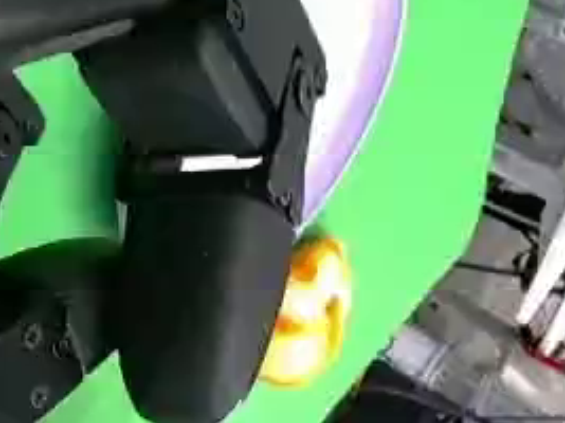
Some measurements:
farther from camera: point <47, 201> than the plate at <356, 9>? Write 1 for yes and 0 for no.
0

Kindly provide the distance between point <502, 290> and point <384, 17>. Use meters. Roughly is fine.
3.71m.

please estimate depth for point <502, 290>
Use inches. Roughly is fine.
157in.

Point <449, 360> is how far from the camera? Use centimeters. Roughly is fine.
367cm.

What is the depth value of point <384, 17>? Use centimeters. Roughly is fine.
44cm.

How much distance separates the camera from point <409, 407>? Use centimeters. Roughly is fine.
378cm.

